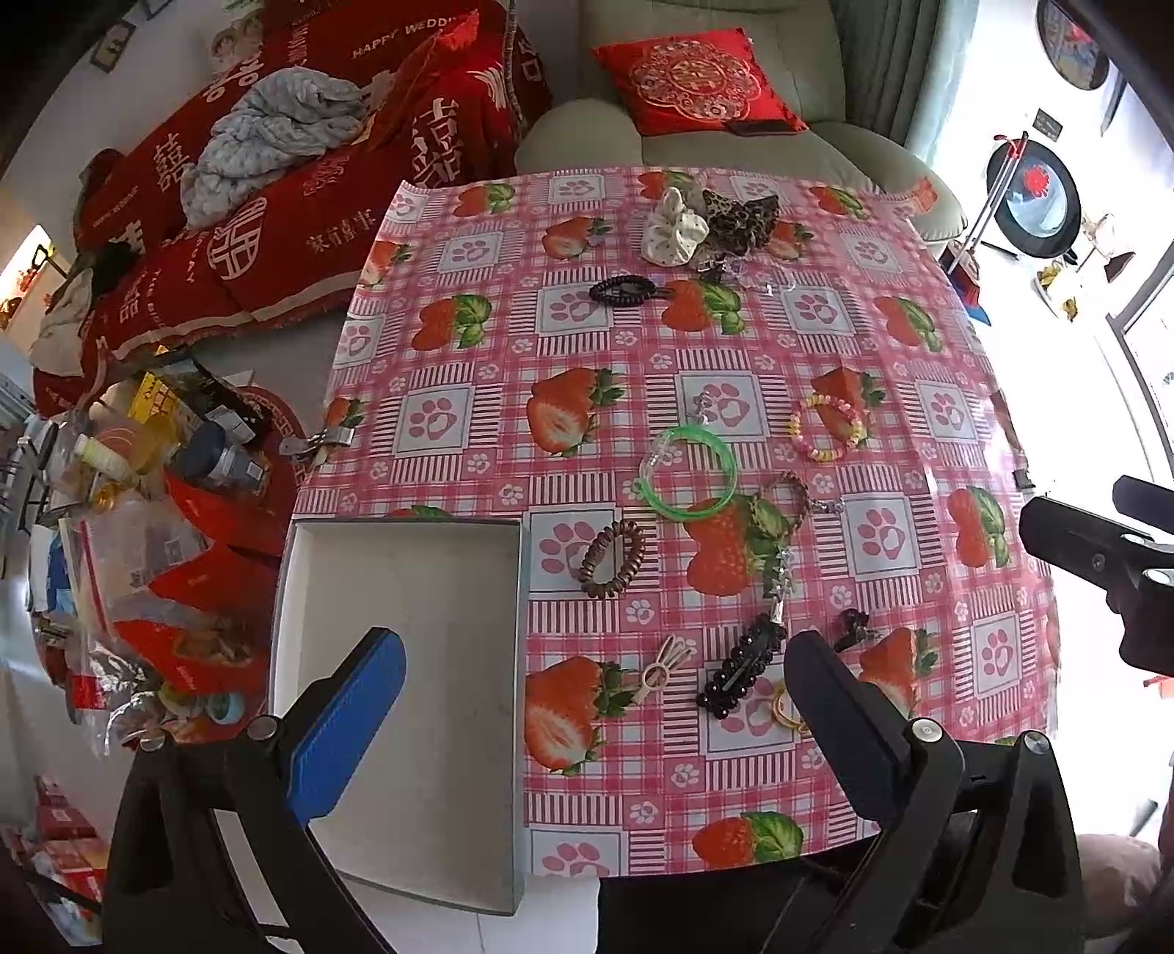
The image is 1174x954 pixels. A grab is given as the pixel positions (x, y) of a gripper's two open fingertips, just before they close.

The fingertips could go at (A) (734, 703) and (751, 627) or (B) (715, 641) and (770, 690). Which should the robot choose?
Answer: B

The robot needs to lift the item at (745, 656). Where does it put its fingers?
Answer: [[736, 615], [795, 646]]

